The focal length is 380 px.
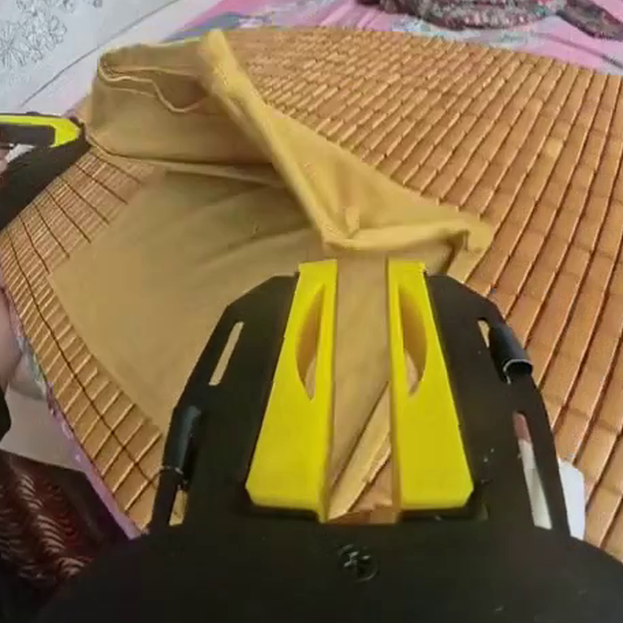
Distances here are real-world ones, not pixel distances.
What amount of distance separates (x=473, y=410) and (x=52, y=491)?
1.957 feet

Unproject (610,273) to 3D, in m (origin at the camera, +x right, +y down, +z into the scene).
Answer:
(0.250, -0.025, 0.258)

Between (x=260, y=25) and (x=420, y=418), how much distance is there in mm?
1085

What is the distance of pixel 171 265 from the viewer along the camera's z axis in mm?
409

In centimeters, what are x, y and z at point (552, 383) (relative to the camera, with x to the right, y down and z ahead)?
(16.8, 5.5, 23.4)

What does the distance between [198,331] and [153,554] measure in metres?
0.313

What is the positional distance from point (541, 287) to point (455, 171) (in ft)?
0.542

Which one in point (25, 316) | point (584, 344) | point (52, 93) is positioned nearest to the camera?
point (584, 344)

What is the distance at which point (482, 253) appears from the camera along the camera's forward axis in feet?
1.018

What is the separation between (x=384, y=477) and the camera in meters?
0.247

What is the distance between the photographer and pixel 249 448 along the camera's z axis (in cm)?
7.0

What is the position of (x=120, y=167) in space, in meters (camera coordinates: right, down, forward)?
(-0.324, -0.228, 0.570)

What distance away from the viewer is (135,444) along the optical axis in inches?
12.18

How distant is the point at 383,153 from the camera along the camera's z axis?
41.5cm

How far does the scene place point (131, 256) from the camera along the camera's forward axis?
44.1 cm

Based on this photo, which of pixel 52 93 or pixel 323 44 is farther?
pixel 52 93

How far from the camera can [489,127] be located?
386 mm

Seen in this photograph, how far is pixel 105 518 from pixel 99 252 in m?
0.376

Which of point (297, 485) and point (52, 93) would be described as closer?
point (297, 485)

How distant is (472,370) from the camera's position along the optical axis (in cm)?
7.7

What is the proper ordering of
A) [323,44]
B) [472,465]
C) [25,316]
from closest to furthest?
[472,465] < [25,316] < [323,44]

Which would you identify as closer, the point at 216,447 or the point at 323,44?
the point at 216,447

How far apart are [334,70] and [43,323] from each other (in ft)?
1.904
